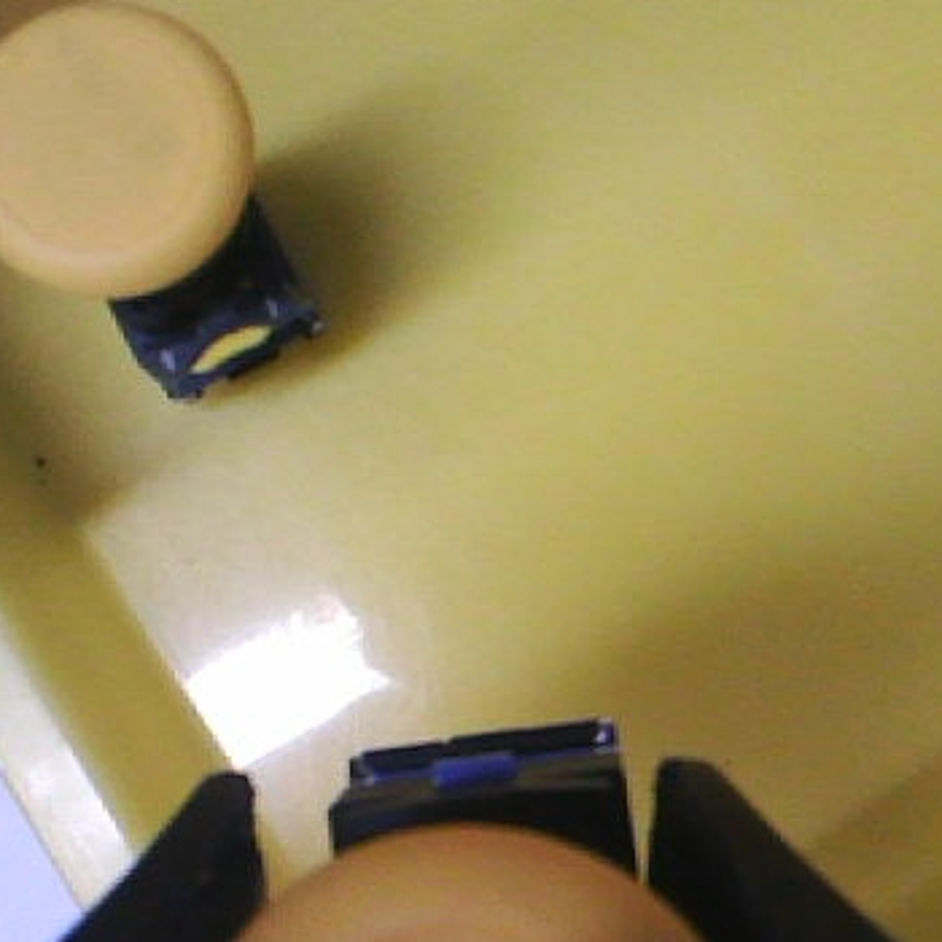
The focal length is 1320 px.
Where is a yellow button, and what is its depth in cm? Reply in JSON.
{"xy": [103, 125], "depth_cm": 17.5}
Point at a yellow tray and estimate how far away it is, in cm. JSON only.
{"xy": [811, 391], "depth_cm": 24.7}
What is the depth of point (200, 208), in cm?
17.4
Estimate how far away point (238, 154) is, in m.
0.176
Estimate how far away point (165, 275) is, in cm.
17.5
